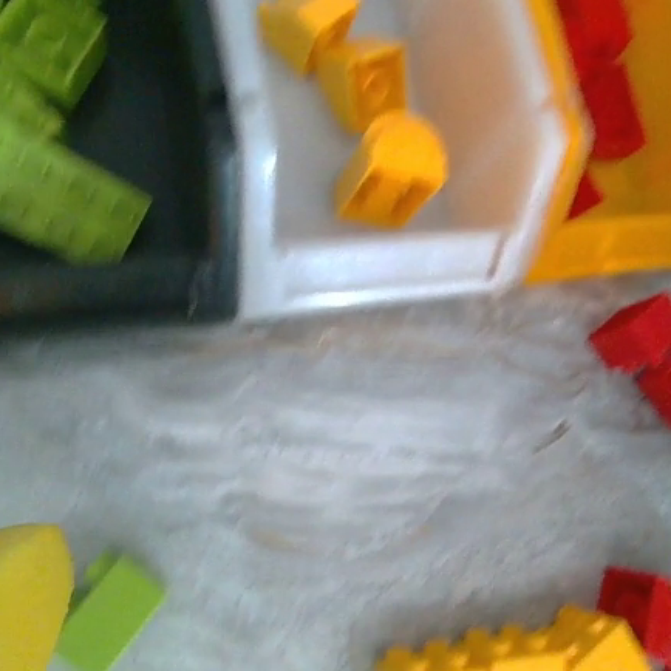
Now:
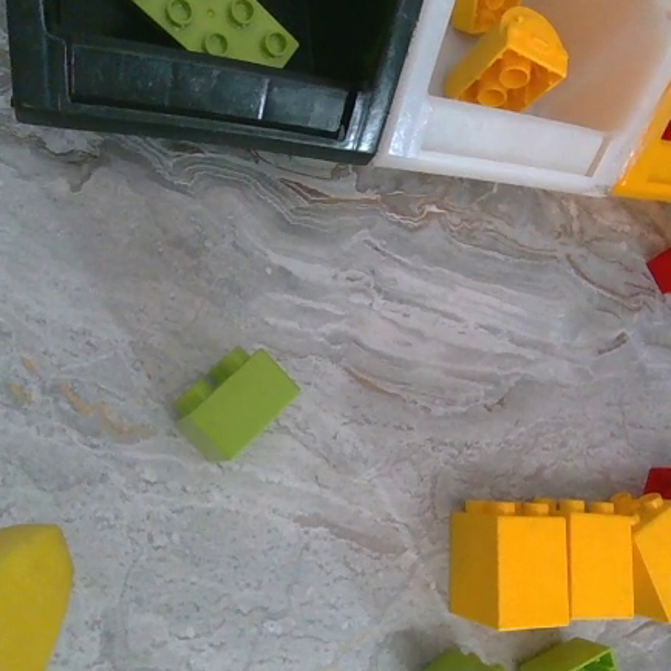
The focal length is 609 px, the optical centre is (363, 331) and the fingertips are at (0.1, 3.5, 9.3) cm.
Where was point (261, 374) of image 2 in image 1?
[124, 584]
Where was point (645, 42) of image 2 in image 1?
[525, 134]
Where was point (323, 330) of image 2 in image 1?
[215, 493]
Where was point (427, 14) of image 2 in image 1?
[250, 180]
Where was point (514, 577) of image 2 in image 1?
out of view
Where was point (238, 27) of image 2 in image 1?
[78, 206]
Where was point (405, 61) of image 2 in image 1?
[240, 227]
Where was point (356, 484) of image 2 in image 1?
[264, 652]
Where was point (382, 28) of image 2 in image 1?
[207, 202]
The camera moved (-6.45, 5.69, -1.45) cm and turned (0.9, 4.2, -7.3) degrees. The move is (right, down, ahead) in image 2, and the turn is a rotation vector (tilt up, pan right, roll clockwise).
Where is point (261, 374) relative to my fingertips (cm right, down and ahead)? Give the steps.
Match in image 1: (124, 584)
Lens distortion: small
Corrected for the turn = (124, 584) rotated by (-0.9, -4.2, 7.3) degrees = (37, 567)
Disparity in x = 37 - 261 = -224 px
Pixels from centre = 37 - 363 = -326 px
Depth = (focal length × move right - pixels from centre × move ahead) / disparity = (609 × (-6.45) - (-326) × (-1.45)) / (-224) = (-3928.05 - 472.7) / (-224) = -4400.75 / (-224) = 19.6 cm
Right of the camera = (x - centre x) × depth / focal length = (261 - 363) × 19.6 / 609 = -3.3 cm
Down from the camera = (y - centre y) × depth / focal length = (374 - 331) × 19.6 / 609 = 1.4 cm
From the fingertips = (right, down, depth) - fingertips = (-3.3, 1.4, 19.6) - (0.1, 3.5, 9.3) = (-3.4, -2.1, 10.3) cm
Between the fingers? no
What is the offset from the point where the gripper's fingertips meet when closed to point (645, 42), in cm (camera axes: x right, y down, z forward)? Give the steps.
Match in image 1: (525, 134)
Lens distortion: small
Corrected for the turn = (525, 134) rotated by (-0.9, -4.2, 7.3) degrees = (500, 167)
Disparity in x = 500 - 645 = -145 px
Pixels from centre = 500 - 363 = 137 px
Depth = (focal length × move right - pixels from centre × move ahead) / disparity = (609 × (-6.45) - 137 × (-1.45)) / (-145) = (-3928.05 - (-198.65)) / (-145) = -3729.4 / (-145) = 25.7 cm
Right of the camera ≈ 12.1 cm
Down from the camera ≈ -12.4 cm
From the fingertips = (right, down, depth) - fingertips = (12.1, -12.4, 25.7) - (0.1, 3.5, 9.3) = (12.0, -15.9, 16.4) cm
Between the fingers? no
